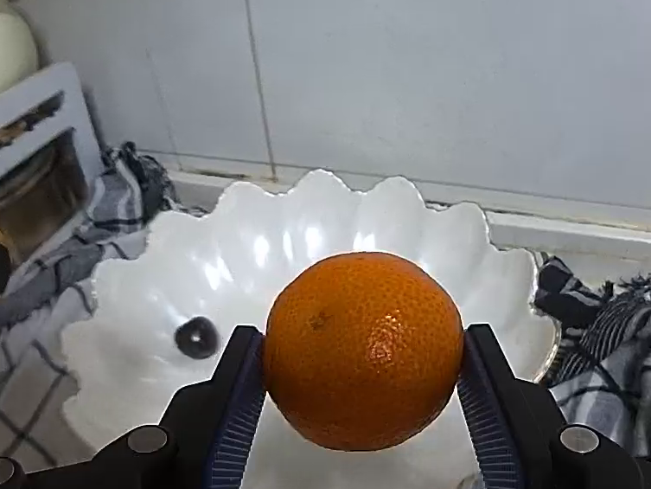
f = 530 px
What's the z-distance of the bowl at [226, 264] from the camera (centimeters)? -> 38 cm.
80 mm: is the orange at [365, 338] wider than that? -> No.
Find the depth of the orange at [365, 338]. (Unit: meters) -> 0.10 m.
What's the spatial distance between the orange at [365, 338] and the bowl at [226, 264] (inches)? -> 12 in.
